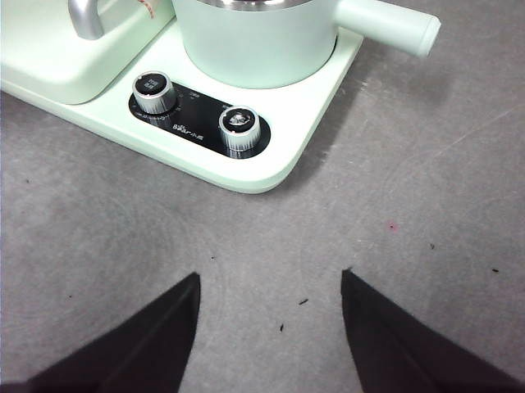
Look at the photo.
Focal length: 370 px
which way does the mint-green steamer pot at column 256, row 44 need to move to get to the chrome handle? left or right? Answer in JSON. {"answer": "left"}
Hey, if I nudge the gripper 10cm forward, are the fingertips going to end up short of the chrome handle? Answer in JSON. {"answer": true}
